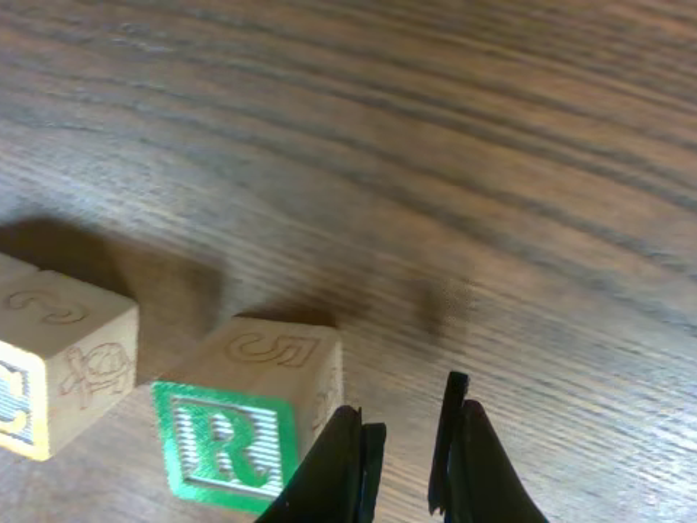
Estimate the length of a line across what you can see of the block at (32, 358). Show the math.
Actual span ≈ 4.5 cm
Edge pixels: (32, 275), (32, 458)
Apparent span = 458 - 275 = 183 px
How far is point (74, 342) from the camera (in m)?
0.104
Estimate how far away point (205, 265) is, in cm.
11.6
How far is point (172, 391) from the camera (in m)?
0.094
